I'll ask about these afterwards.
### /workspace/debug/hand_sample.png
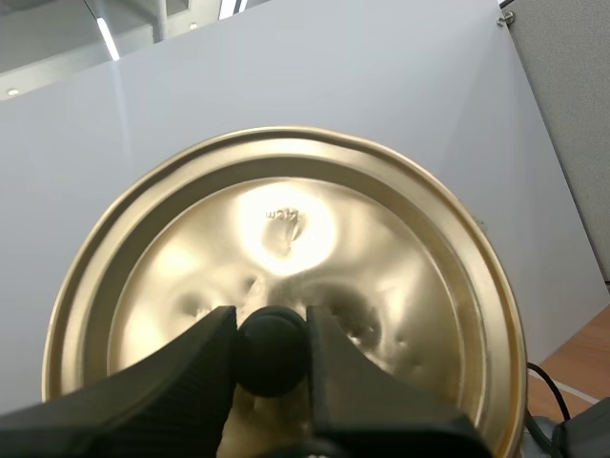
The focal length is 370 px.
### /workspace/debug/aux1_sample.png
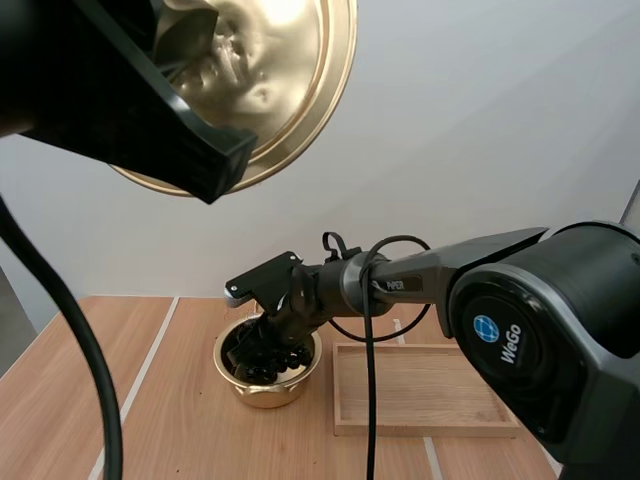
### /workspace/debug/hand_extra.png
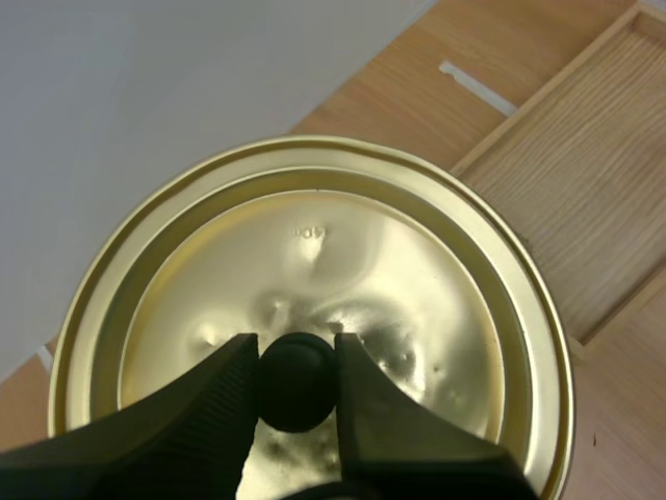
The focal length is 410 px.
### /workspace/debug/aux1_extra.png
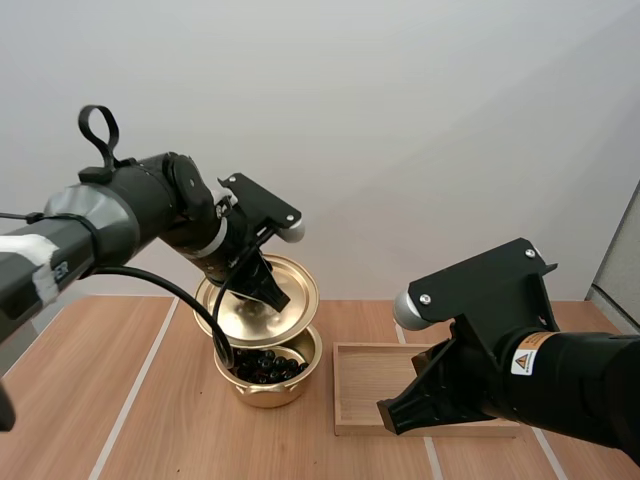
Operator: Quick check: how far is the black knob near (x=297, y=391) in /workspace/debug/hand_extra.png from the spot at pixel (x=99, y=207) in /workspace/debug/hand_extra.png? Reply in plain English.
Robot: distance from the black knob near (x=297, y=391) in /workspace/debug/hand_extra.png to the spot at pixel (x=99, y=207) in /workspace/debug/hand_extra.png is roughly 0.373m
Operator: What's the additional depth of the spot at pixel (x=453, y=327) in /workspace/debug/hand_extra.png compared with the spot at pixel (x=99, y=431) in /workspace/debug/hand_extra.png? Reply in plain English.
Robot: The range offset of the spot at pixel (x=453, y=327) in /workspace/debug/hand_extra.png beyond the spot at pixel (x=99, y=431) in /workspace/debug/hand_extra.png is 0.073m.
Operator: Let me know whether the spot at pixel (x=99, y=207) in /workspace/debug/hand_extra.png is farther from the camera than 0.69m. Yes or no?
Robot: No.
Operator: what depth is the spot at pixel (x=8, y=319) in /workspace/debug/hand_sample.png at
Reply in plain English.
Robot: The distance between the lens and the spot at pixel (x=8, y=319) in /workspace/debug/hand_sample.png is 0.435m.
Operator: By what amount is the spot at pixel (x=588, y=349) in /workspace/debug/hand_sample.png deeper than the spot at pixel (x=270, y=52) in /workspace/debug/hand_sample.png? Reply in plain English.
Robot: The depth offset of the spot at pixel (x=588, y=349) in /workspace/debug/hand_sample.png relative to the spot at pixel (x=270, y=52) in /workspace/debug/hand_sample.png is 0.150m.
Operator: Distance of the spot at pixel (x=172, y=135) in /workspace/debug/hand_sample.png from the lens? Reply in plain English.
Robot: The camera is separated from the spot at pixel (x=172, y=135) in /workspace/debug/hand_sample.png by 0.496m.
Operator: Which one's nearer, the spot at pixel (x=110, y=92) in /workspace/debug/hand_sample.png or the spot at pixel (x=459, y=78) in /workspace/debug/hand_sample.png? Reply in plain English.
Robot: The nearer to the camera, of the spot at pixel (x=110, y=92) in /workspace/debug/hand_sample.png and the spot at pixel (x=459, y=78) in /workspace/debug/hand_sample.png, is the spot at pixel (x=110, y=92) in /workspace/debug/hand_sample.png.
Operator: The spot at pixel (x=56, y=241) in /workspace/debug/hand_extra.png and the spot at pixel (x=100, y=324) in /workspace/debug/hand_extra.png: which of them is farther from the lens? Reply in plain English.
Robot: When the spot at pixel (x=56, y=241) in /workspace/debug/hand_extra.png and the spot at pixel (x=100, y=324) in /workspace/debug/hand_extra.png are compared by camera distance, the farther is the spot at pixel (x=56, y=241) in /workspace/debug/hand_extra.png.
